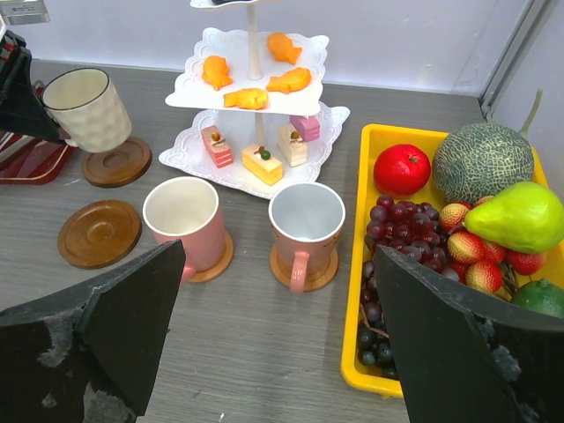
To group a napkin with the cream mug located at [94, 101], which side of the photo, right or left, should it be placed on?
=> left
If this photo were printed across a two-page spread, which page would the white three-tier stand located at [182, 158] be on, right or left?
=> left
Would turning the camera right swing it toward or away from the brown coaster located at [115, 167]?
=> away from
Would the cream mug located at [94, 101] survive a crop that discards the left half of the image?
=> no
